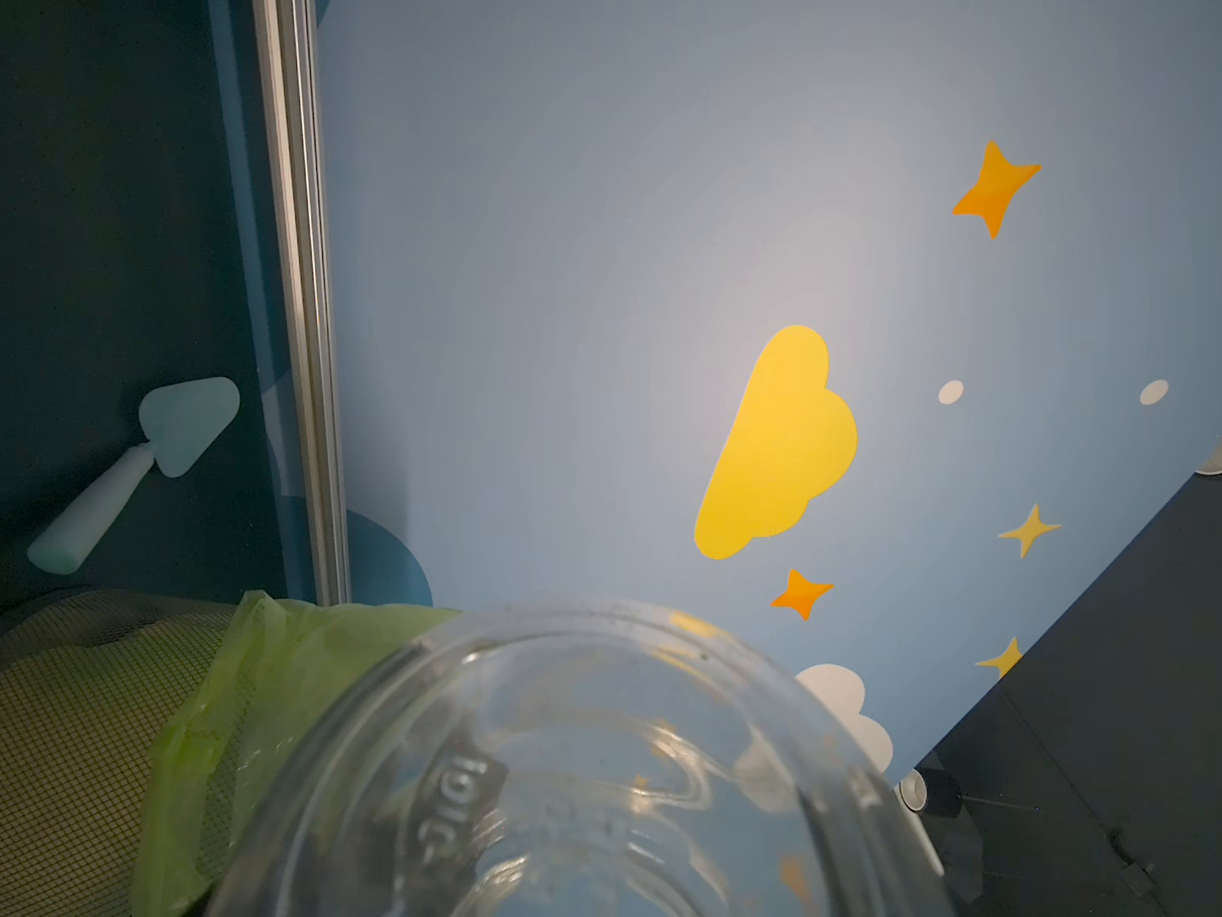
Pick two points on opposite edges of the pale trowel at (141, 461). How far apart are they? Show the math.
True span ≈ 18.6 cm
Opposite edges: (46, 570), (215, 378)
Apparent span = sqrt((215 - 46)^2 + (570 - 378)^2) = 256 px
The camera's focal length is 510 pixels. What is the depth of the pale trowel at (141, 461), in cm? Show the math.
Distance = focal length * true span / apparent span = 510 * 18.6 / 256 = 37.1 cm
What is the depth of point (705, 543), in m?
0.59
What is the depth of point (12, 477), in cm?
30.0
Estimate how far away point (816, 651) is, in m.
0.67
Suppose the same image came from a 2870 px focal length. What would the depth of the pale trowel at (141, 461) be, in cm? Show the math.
Distance = focal length * true span / apparent span = 2870 * 18.6 / 256 = 208.5 cm
